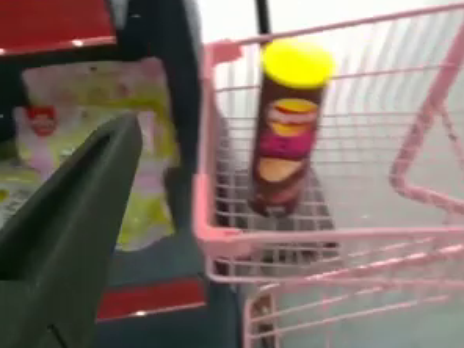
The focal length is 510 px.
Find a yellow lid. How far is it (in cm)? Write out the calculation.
Pixel: (300, 65)
Opposite edges: (261, 59), (333, 70)
Apparent size = √((333 - 261)² + (70 - 59)²) = 73 px
Actual size ≈ 6.6 cm
Distance = focal length · actual size / apparent size = 510 · 6.6 / 73 = 46.1 cm
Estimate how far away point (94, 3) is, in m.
0.363
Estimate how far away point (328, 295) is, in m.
1.143
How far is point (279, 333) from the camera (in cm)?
106.2
